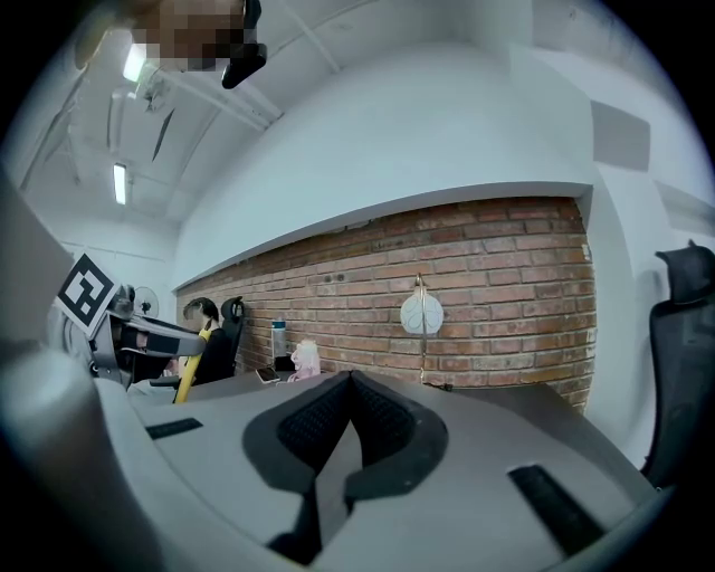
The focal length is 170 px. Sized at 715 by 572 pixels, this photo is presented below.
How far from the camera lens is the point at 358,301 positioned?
2.342 ft

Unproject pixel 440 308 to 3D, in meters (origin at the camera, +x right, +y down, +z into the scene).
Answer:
(0.256, 0.059, 0.468)

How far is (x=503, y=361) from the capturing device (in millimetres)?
441

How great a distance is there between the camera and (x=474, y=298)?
0.513 metres

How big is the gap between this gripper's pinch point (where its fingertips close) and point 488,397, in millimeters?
590

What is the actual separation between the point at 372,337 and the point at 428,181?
61.3cm

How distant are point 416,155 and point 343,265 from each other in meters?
0.536

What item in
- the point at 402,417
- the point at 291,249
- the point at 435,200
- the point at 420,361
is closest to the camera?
the point at 402,417

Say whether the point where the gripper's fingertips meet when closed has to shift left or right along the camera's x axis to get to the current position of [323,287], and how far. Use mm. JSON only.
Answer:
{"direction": "left", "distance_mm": 145}

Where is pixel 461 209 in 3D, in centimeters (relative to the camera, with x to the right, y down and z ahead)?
(41.0, -30.5, 54.7)

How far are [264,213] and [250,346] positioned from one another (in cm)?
89.6

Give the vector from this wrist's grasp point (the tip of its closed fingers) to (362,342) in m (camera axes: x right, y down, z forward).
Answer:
(0.039, 0.170, 0.579)

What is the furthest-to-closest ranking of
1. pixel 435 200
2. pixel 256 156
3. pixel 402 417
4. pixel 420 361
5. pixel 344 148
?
pixel 256 156
pixel 344 148
pixel 420 361
pixel 435 200
pixel 402 417

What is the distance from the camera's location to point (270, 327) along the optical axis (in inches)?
37.91

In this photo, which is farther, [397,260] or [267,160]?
[267,160]

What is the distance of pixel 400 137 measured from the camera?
530mm

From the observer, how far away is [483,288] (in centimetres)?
50.1

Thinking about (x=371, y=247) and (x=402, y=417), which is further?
(x=371, y=247)

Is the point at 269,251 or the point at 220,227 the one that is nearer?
the point at 269,251

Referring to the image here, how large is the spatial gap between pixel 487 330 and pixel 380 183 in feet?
2.109

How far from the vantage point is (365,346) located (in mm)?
678

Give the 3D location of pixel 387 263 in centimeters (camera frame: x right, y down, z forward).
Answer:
(13.1, -10.5, 67.1)

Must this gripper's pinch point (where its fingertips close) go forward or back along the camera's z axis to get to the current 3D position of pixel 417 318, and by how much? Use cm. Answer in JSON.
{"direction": "forward", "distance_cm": 35.6}

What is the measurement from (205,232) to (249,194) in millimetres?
885

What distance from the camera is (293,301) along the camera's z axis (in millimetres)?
888

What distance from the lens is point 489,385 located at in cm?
44.8

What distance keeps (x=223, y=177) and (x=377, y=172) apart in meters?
1.781
